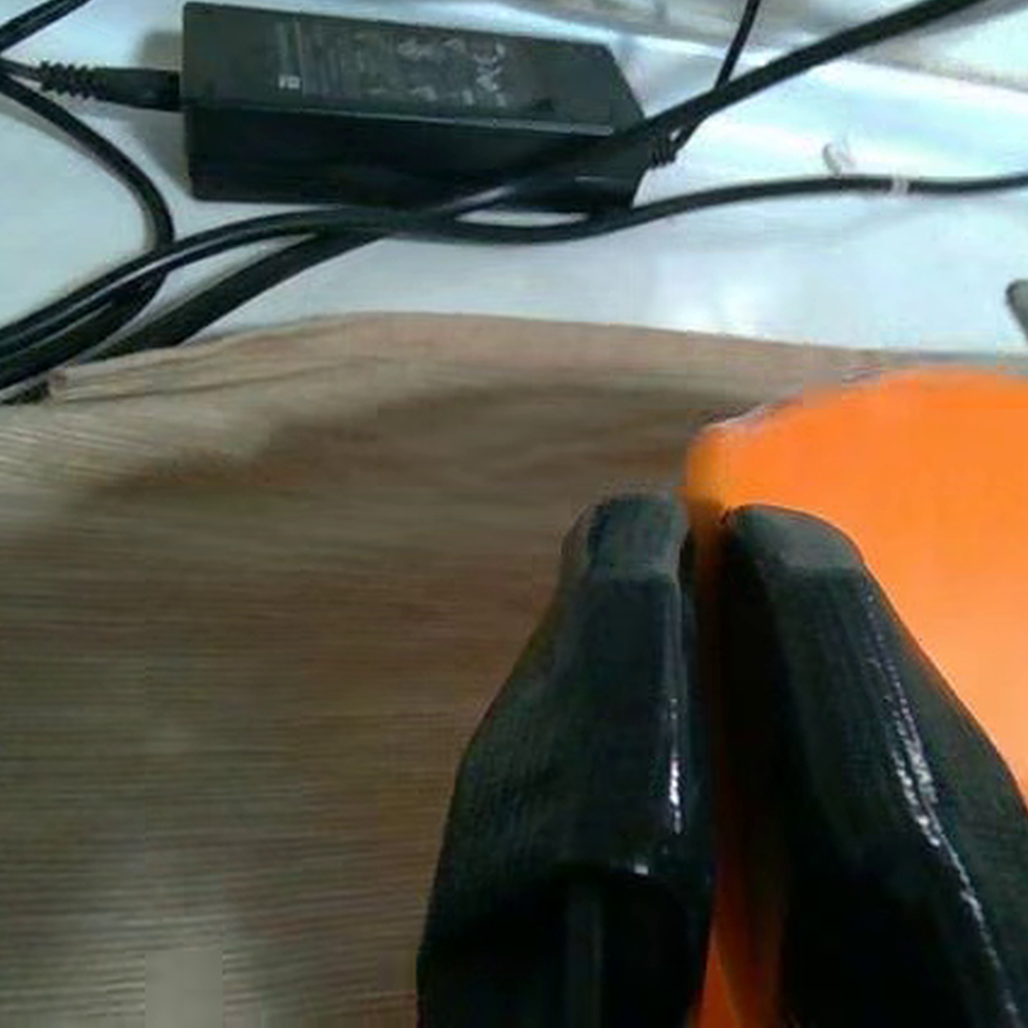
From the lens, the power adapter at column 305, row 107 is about 0.259 meters away.
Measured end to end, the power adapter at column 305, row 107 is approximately 0.124 meters.
